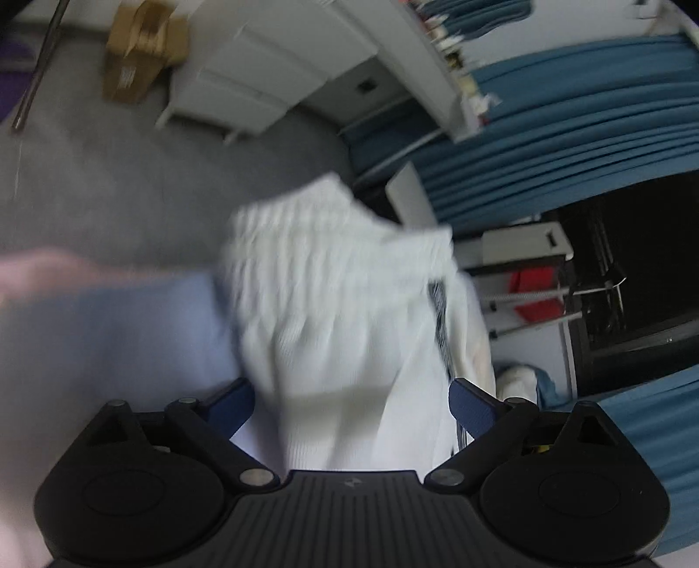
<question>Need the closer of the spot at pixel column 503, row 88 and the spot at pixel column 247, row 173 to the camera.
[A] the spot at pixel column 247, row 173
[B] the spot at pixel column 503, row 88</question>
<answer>[A]</answer>
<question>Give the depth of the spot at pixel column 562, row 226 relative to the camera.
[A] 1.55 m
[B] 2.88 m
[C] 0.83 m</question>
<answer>[A]</answer>
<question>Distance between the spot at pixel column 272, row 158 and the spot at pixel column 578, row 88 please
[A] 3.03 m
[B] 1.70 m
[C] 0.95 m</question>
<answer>[B]</answer>
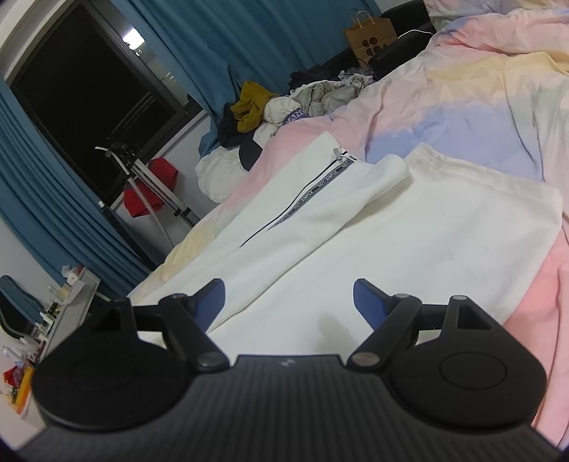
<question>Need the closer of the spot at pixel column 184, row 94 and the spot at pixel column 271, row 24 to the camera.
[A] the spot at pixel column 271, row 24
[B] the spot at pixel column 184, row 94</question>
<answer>[A]</answer>
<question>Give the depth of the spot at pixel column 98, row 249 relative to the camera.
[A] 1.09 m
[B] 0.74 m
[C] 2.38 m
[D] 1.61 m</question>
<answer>[D]</answer>
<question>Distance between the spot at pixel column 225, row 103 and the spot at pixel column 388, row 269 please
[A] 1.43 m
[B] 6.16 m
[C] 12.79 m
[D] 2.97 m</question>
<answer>[A]</answer>
